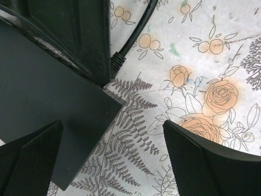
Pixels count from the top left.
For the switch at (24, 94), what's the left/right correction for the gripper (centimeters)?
8.4 cm left
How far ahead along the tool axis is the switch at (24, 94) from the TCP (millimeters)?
approximately 27 mm
